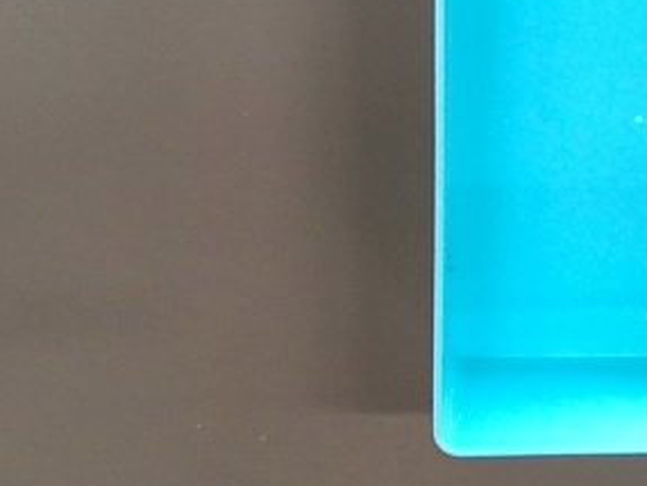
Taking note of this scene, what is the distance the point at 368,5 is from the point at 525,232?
0.539 ft

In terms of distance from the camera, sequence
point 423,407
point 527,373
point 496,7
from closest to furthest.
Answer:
point 496,7, point 527,373, point 423,407

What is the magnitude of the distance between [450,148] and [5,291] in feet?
0.957

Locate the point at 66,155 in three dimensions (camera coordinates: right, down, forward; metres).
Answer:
(-0.152, -0.052, 0.539)

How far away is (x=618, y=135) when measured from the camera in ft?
1.661

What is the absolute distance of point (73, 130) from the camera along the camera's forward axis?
1.751 ft

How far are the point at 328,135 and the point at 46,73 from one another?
0.167 metres

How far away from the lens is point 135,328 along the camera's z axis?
1.868 feet

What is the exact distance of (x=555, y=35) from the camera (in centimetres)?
49.2

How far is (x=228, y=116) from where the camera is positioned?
20.58 inches

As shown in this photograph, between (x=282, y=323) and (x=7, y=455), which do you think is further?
(x=7, y=455)

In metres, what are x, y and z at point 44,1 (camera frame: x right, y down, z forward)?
(-0.158, -0.138, 0.512)

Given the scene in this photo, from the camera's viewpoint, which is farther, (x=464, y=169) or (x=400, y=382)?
(x=400, y=382)

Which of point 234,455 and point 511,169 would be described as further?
point 234,455

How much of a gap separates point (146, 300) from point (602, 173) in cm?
29.2

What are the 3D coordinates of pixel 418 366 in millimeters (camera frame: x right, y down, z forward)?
(62, 79, 561)

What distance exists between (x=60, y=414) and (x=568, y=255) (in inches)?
13.55

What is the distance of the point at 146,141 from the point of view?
20.95 inches

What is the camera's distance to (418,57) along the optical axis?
1.648 feet

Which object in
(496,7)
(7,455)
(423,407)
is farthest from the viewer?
(7,455)

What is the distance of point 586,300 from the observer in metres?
0.538

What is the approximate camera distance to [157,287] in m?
0.560

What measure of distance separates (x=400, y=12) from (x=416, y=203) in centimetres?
11.3
